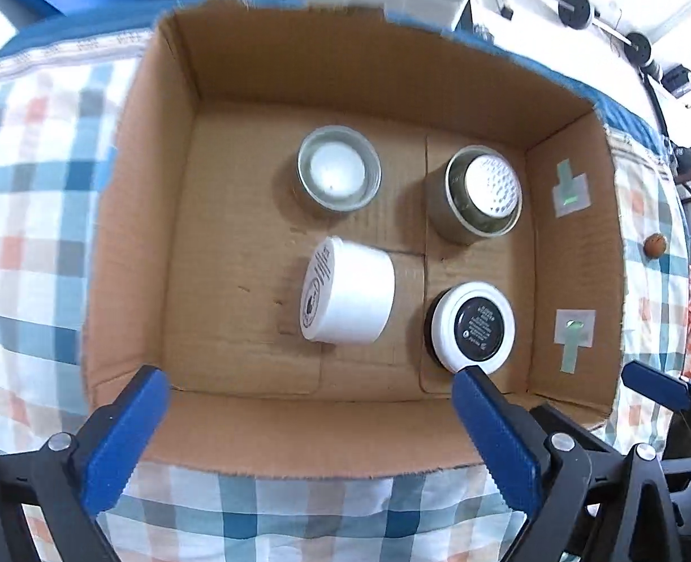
true distance point (x=33, y=166) to point (x=167, y=504) = 32 cm
Distance (point (x=370, y=539), point (x=487, y=232)) = 27 cm
point (x=294, y=533) ↔ point (x=229, y=554) distance = 6 cm
point (x=370, y=539) range from camera = 24 cm
measured depth of point (x=510, y=335) = 25 cm
sensor-to-point (x=229, y=554) distance = 22 cm
point (x=167, y=504) depth = 21 cm
estimated depth of point (x=487, y=232) = 23 cm
